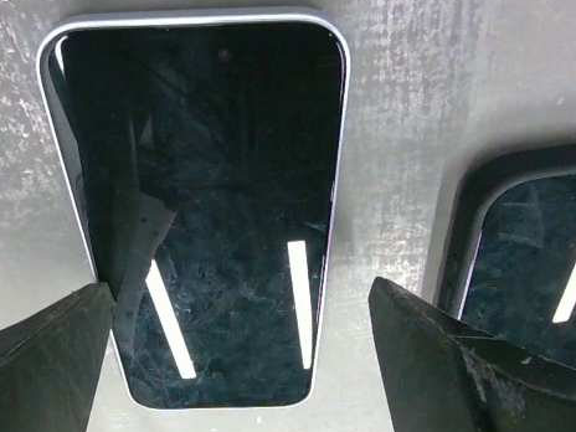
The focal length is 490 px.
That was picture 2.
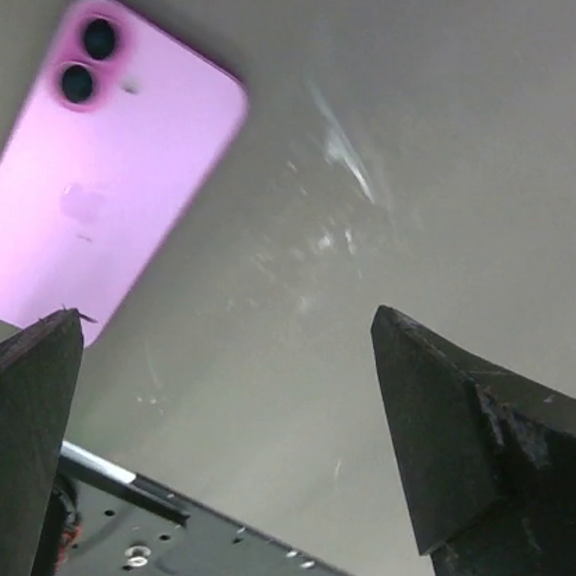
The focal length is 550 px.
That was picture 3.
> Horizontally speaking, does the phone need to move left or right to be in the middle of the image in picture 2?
right
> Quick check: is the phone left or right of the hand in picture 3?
left
